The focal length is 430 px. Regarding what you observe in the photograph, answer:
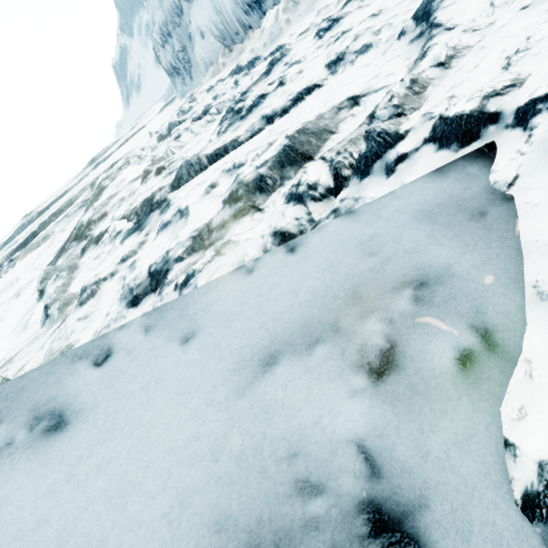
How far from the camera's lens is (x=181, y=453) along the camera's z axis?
4.21 ft

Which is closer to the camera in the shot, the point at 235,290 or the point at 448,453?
the point at 448,453

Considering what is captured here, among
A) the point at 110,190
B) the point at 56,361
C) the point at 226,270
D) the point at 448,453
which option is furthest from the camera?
the point at 110,190

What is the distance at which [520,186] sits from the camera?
5.58 feet

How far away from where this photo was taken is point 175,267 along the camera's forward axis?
151 inches

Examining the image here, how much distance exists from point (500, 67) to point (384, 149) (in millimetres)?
811

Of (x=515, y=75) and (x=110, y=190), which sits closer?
(x=515, y=75)

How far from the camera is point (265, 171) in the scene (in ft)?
12.8

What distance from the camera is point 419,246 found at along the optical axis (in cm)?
166

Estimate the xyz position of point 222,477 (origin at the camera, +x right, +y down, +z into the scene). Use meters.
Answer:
(-0.14, 0.56, 1.18)

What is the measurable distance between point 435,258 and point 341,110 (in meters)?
2.92

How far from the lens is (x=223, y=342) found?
1584 millimetres

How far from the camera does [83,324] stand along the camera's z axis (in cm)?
451

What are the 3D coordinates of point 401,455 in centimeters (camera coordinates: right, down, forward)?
(33, 46, 109)

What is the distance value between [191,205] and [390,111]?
2.36m

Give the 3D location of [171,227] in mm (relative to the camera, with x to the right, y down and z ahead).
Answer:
(-1123, -512, 4793)

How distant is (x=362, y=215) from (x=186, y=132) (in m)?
8.44

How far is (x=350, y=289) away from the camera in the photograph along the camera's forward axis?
1580 millimetres

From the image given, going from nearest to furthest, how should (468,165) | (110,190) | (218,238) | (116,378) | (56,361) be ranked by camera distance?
1. (116,378)
2. (56,361)
3. (468,165)
4. (218,238)
5. (110,190)

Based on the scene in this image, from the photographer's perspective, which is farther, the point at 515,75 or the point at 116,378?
the point at 515,75

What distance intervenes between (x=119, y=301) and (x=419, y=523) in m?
3.75

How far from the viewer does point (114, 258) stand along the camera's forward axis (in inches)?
233

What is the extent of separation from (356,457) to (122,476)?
701mm
